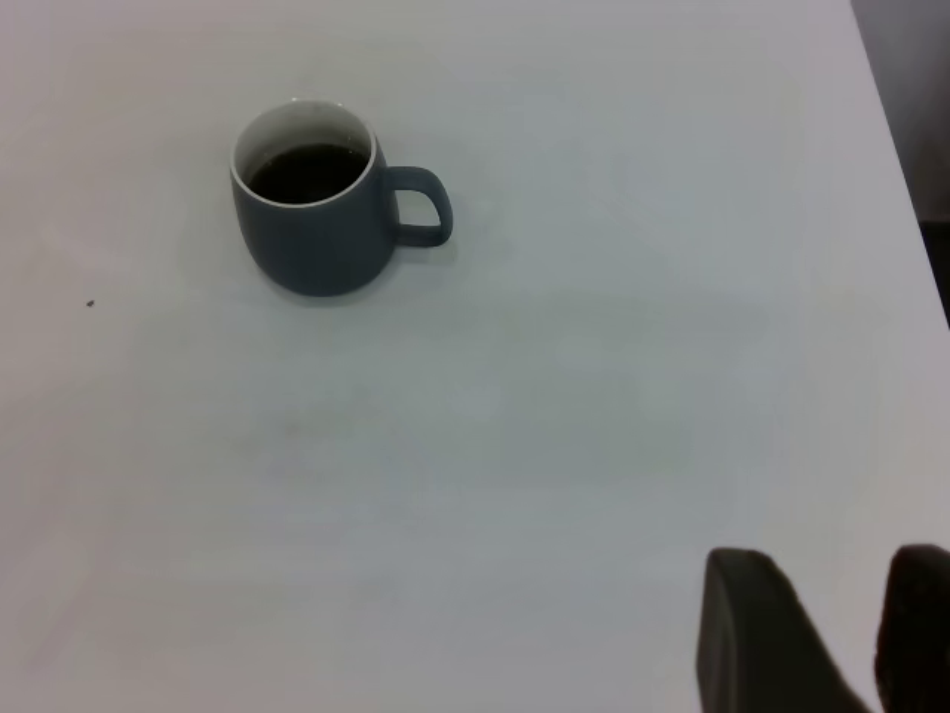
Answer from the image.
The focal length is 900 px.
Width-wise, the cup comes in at 3.8 inches.
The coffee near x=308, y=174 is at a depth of 22.1 inches.
